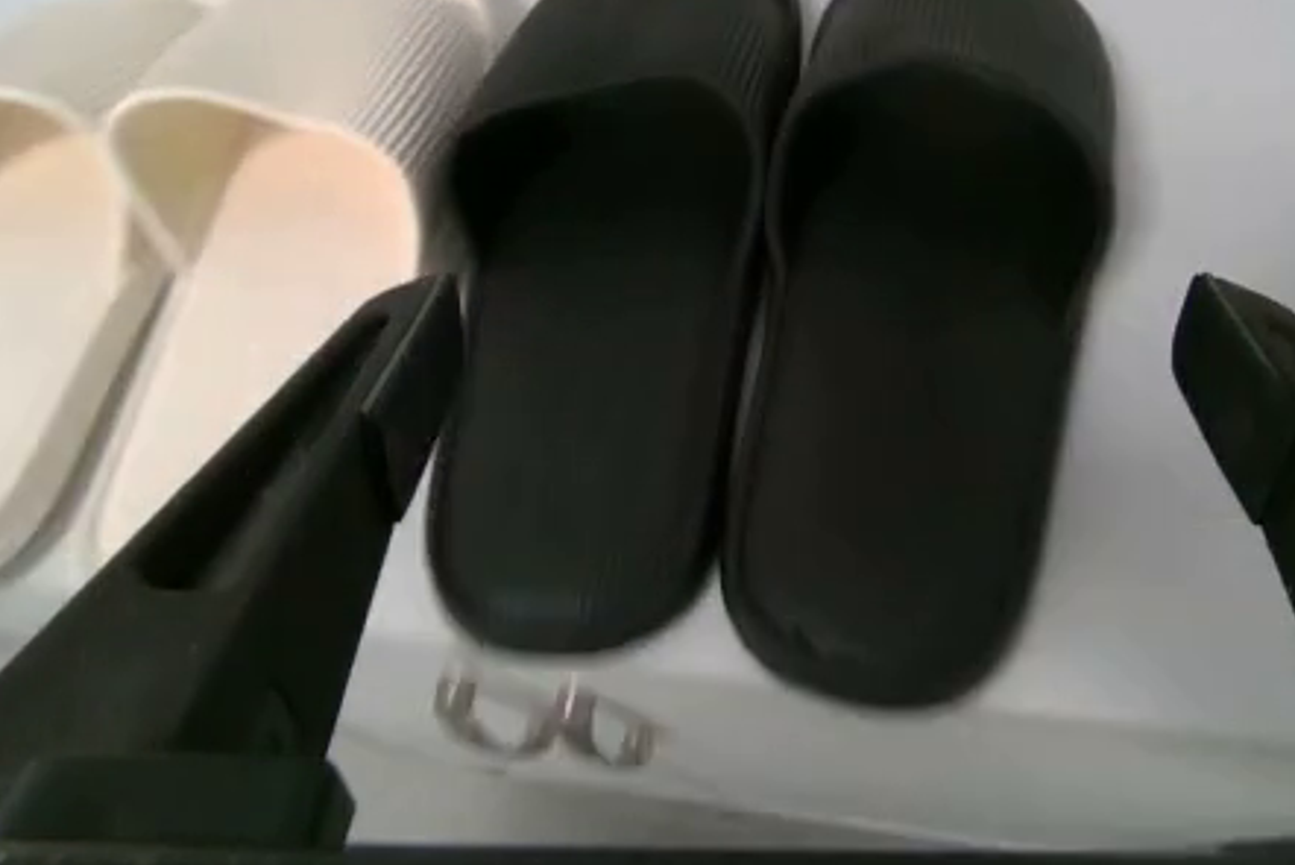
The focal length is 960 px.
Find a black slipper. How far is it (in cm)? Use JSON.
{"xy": [936, 203], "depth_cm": 28.8}
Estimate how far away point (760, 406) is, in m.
0.274
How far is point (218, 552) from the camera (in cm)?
8.1
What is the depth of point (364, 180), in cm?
31.1
